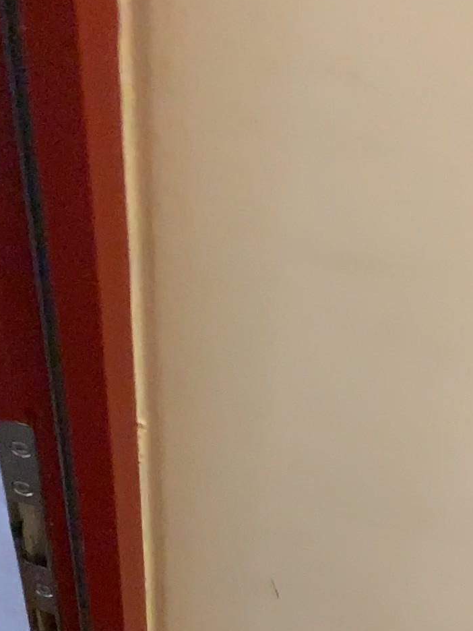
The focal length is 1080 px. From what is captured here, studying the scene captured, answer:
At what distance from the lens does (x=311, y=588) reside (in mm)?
462

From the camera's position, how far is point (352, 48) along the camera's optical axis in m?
0.30

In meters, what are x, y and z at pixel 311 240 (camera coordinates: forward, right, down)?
(0.34, 0.02, -0.02)

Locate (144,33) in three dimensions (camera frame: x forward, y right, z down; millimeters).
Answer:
(318, -26, -80)

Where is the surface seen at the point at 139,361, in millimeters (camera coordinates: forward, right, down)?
(401, -36, 17)

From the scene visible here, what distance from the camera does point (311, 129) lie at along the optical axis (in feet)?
1.04

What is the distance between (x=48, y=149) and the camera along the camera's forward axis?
0.32 meters

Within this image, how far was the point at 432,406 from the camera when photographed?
0.37 metres

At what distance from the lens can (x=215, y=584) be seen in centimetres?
48

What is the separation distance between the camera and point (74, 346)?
0.36 m

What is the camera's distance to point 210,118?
1.07 feet

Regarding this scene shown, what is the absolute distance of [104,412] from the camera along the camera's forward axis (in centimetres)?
39
